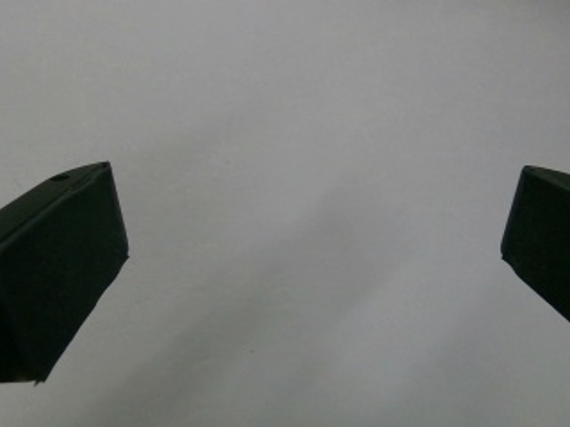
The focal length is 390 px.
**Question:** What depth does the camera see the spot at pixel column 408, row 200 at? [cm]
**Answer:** 18.5 cm

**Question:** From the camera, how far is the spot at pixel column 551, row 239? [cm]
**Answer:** 7.1 cm

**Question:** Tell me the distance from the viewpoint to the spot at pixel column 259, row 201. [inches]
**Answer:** 6.9 in

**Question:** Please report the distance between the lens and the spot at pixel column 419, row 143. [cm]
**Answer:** 20.2 cm

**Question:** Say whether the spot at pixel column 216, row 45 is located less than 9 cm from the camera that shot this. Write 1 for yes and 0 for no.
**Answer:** 0

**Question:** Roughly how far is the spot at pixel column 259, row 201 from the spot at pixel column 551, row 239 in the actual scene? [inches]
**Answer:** 4.8 in

